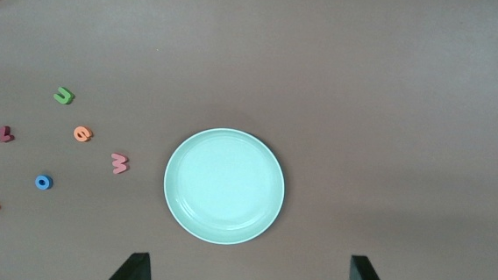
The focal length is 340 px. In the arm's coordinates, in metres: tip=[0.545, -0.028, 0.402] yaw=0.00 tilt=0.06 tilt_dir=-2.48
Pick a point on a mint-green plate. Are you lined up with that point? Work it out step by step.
Mint-green plate: pixel (224, 176)
Spot straight below the gripper: (278, 138)
Error right in the image ≈ -0.092 m
Error up in the image ≈ -0.066 m
Image right, in the arm's axes = (cos(yaw), sin(yaw)) = (cos(0.00), sin(0.00)) = (1.000, 0.000)
Image up, in the arm's axes = (-sin(yaw), cos(yaw)) = (0.000, 1.000)
Move = error right * image right + error up * image up = -0.092 * (1.000, 0.000) + (-0.066) * (0.000, 1.000) = (-0.092, -0.066) m
New position = tip + move = (0.545, -0.028) + (-0.092, -0.066) = (0.453, -0.094) m
Length of the move = sqrt((-0.092)^2 + (-0.066)^2) = 0.113 m
Lined up (within 0.02 m)? 0.113 >= 0.02, so no
